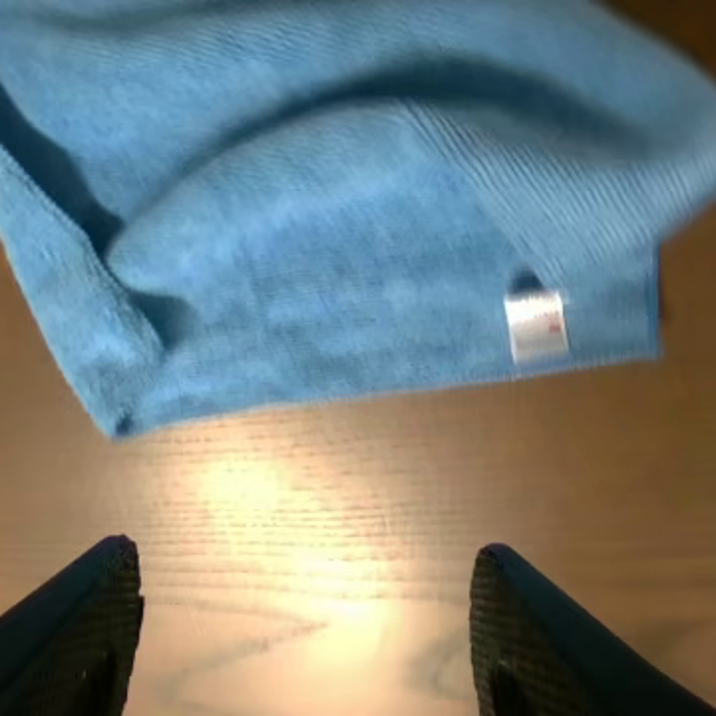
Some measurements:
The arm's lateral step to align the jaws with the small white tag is 3.4 inches right.
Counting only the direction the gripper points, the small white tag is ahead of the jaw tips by 6.3 inches.
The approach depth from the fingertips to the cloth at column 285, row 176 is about 6.4 inches.
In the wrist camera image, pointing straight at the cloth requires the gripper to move up.
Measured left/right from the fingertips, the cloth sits 0.3 inches left.
